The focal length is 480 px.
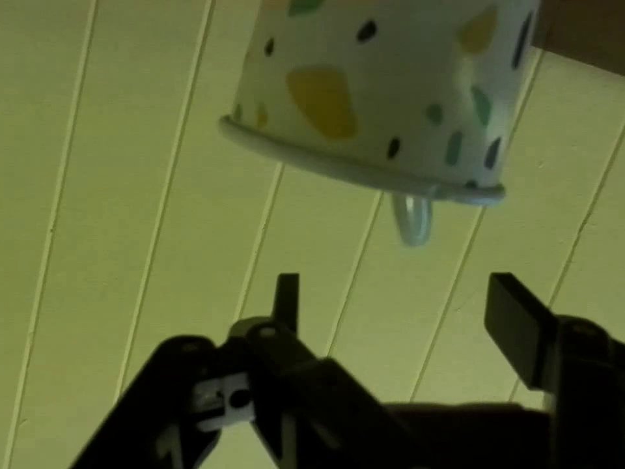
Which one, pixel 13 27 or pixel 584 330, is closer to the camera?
pixel 584 330

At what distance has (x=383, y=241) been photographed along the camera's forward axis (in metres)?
0.387

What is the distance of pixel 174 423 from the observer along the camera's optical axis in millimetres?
89

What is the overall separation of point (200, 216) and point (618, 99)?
33.3 cm

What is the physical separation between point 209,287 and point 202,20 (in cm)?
20.6

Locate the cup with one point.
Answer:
(390, 98)

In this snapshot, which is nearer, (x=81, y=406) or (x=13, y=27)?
(x=13, y=27)

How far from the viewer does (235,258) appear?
390 millimetres

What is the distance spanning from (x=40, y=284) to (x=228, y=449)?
0.215m

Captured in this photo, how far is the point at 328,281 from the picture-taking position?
1.293 ft

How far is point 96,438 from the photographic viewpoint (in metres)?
0.086

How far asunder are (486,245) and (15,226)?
381 mm

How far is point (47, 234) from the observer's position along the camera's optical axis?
1.265 feet

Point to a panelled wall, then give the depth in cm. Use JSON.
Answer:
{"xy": [51, 228], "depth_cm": 38.5}

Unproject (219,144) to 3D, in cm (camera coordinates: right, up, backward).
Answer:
(-7.3, 7.0, -37.1)

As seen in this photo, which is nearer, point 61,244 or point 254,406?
point 254,406

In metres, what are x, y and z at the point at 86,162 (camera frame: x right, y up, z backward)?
(-0.177, 0.056, -0.374)

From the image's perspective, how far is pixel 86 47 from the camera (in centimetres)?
35.5

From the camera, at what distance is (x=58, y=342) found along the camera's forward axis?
40.5 centimetres
